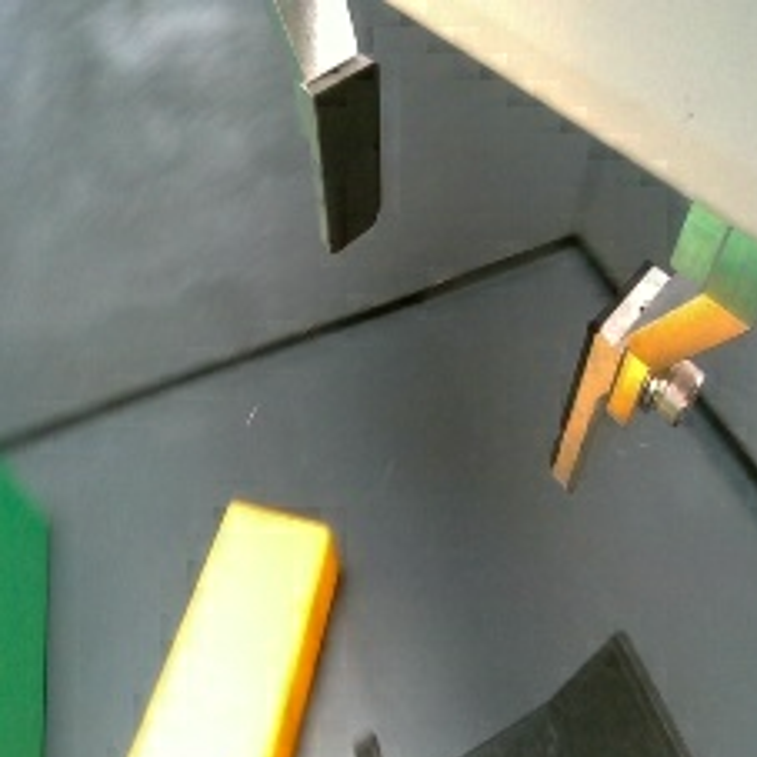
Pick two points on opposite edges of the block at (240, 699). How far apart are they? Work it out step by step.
Real span ~ 5.5 cm
Opposite edges: (163, 671), (301, 722)
Apparent span = sqrt((301 - 163)**2 + (722 - 671)**2) = 147 px
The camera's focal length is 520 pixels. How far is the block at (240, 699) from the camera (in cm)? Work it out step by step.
Depth = focal length * real span / apparent span = 520 * 5.5 / 147 = 19.5 cm
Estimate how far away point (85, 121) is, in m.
0.28
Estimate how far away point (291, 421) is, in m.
0.30
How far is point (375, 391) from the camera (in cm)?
31.2
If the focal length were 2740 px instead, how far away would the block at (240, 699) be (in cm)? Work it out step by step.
Depth = focal length * real span / apparent span = 2740 * 5.5 / 147 = 102.5 cm
